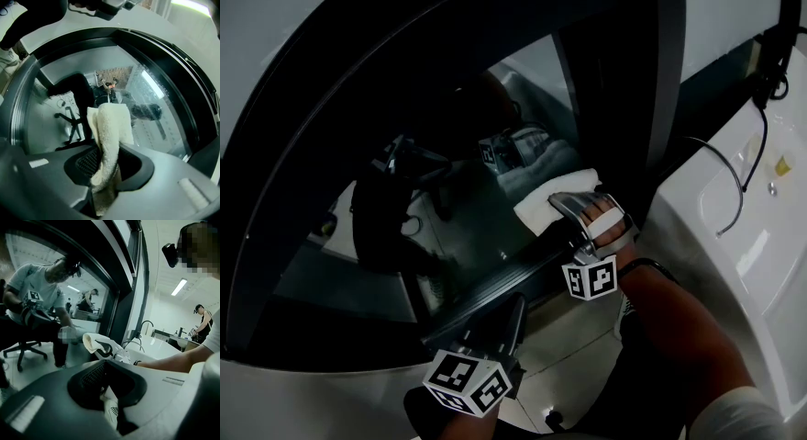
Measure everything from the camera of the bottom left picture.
- How far does the camera sit from the cloth at (89, 341)? In cm, please. Just the number.
= 22.5
- How far off is the spot at (101, 272) from whoever took this picture? In cm, please. Just the number.
= 24.8
- What's the depth to the spot at (101, 271)? In cm, please. Just the number.
= 23.4
- closest to cam between the spot at (132, 369) and the spot at (120, 275)?
= spot at (132, 369)
